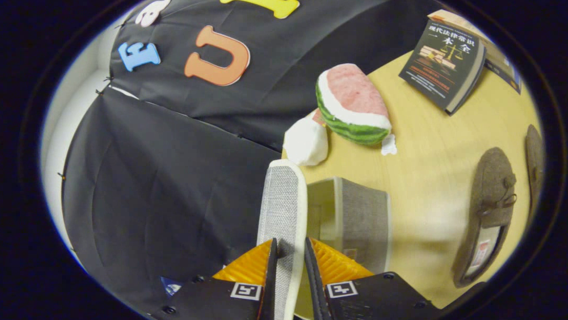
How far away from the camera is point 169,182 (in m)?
0.79

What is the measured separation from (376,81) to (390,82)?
0.196ft

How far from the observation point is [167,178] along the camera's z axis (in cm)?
78.9

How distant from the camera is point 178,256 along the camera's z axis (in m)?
0.69

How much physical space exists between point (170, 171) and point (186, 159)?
13.0 cm

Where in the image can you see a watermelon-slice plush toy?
(352,103)

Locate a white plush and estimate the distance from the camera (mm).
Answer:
(306, 141), 459 mm

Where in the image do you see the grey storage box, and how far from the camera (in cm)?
(360, 219), 19.1 cm

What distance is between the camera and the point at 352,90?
32.0 centimetres

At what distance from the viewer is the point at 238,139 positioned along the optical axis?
39.53 inches

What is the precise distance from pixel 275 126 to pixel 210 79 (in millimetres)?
453

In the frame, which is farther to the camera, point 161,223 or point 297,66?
point 161,223

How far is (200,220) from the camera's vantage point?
83.6 cm

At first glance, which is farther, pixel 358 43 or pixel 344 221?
pixel 358 43

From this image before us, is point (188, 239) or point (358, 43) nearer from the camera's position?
point (358, 43)

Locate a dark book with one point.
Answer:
(444, 64)

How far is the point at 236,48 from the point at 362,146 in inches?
24.87

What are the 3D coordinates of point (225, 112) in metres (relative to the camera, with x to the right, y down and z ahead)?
(-0.324, -0.298, 0.864)

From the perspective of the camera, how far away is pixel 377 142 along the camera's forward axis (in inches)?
12.50

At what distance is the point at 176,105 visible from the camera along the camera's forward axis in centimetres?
82.7

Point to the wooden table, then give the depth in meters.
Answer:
(425, 167), 0.239 meters

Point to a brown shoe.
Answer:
(486, 209)

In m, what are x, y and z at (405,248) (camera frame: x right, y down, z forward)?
(0.219, 0.184, 0.205)
